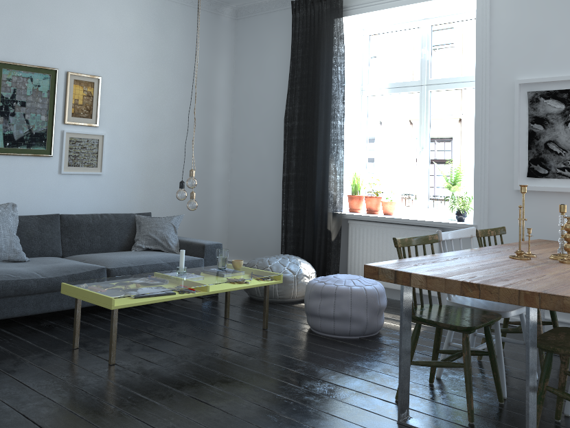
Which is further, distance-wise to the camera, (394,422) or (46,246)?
(46,246)

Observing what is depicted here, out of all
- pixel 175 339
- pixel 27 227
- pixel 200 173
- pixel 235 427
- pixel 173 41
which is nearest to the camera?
pixel 235 427

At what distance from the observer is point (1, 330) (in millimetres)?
4328

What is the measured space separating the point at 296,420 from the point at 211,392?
535mm

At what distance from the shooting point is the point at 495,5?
4.88m

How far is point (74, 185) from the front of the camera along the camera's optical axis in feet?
19.1

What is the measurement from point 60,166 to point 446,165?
3655 millimetres

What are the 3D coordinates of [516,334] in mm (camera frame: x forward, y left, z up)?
(4658, -1738, -891)

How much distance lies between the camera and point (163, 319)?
4766mm

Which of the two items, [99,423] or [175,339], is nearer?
[99,423]

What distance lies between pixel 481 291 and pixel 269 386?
4.51 feet

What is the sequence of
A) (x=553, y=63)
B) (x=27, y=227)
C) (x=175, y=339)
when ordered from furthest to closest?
(x=27, y=227) → (x=553, y=63) → (x=175, y=339)

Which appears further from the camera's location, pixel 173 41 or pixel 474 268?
pixel 173 41

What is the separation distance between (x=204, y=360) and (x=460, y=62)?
3.66 metres

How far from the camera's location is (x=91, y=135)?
19.3 ft

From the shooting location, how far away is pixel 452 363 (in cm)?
305

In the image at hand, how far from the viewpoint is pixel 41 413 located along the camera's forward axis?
295 cm

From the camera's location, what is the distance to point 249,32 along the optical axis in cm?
694

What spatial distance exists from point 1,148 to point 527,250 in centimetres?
431

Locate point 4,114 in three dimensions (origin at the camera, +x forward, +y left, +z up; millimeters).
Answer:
(5269, 2449, 870)

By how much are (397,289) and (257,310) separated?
53.9 inches

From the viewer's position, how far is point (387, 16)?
5.86m

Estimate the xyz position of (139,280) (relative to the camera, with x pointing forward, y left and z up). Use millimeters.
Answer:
(10764, 2505, -1126)
